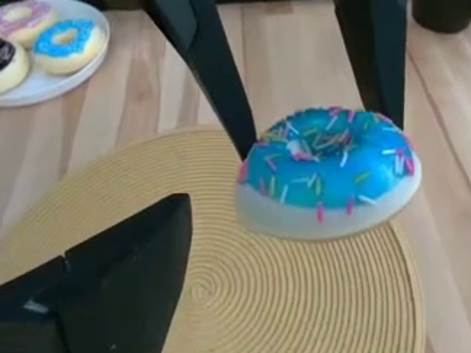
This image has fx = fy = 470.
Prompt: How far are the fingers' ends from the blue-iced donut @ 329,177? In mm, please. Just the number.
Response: 11

